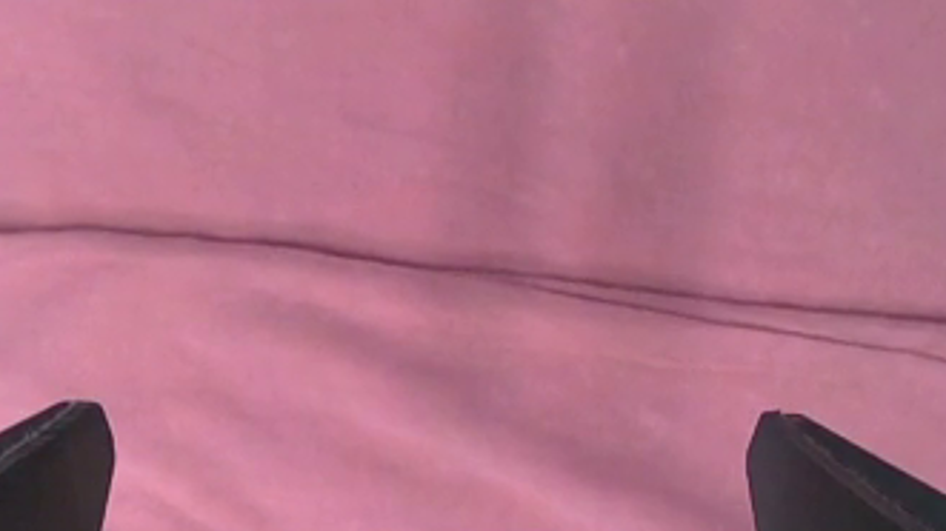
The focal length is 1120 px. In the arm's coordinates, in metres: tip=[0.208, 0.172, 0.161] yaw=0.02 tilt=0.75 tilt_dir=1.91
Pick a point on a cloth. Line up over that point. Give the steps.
Cloth: at (452, 64)
Spot straight below the gripper: (593, 277)
Gap right in the image ≈ -0.037 m
Gap up in the image ≈ 0.054 m
Image right, in the arm's axes = (cos(yaw), sin(yaw)) = (cos(0.02), sin(0.02)) = (1.000, 0.020)
Image up, in the arm's axes = (-sin(yaw), cos(yaw)) = (-0.020, 1.000)
Move = gap right × image right + gap up × image up = -0.037 × (1.000, 0.020) + 0.054 × (-0.020, 1.000) = (-0.038, 0.053) m
Goal = tip + move = (0.208, 0.172) + (-0.038, 0.053) = (0.170, 0.225) m
Length of the move = √((-0.038)² + 0.053²) = 0.065 m
Lined up already (within 0.02 m)? 0.065 ≥ 0.02, so no
